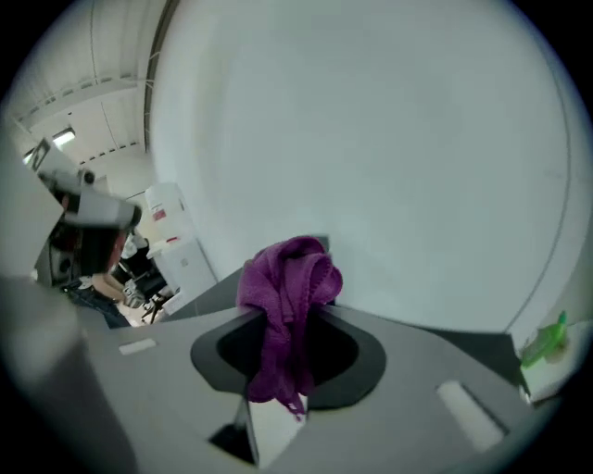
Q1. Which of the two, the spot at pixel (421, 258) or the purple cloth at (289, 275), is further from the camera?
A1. the spot at pixel (421, 258)

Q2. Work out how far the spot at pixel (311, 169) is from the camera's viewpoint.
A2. roughly 225 mm

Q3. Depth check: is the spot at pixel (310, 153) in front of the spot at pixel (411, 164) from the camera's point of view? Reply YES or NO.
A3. NO

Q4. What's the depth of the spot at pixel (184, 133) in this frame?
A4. roughly 484 mm

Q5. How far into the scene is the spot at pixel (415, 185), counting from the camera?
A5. roughly 143 mm

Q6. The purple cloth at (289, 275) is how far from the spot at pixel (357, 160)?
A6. roughly 181 mm

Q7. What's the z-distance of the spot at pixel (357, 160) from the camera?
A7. roughly 176 mm

